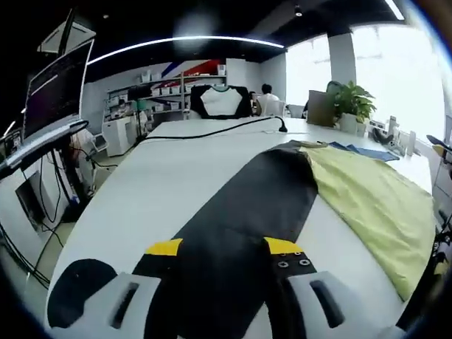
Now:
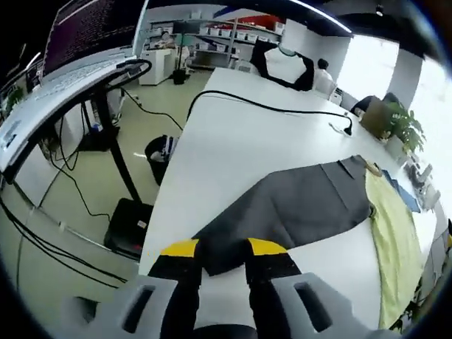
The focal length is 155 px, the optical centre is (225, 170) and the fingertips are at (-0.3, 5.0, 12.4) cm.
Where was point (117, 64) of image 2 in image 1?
[70, 124]
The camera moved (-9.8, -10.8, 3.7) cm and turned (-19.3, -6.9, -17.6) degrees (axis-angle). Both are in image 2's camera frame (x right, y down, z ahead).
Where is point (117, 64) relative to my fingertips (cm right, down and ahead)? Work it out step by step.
Same point in image 1: (70, 124)
Lens distortion: too large to triangulate
Depth: about 13.7 cm
Right of the camera: about -15.0 cm
Down from the camera: about -14.7 cm
Offset = (right, down, depth) - fingertips = (-15.0, -14.7, 13.7) - (-0.3, 5.0, 12.4) = (-14.7, -19.7, 1.3) cm
Would the fingertips close on that exact spot? no
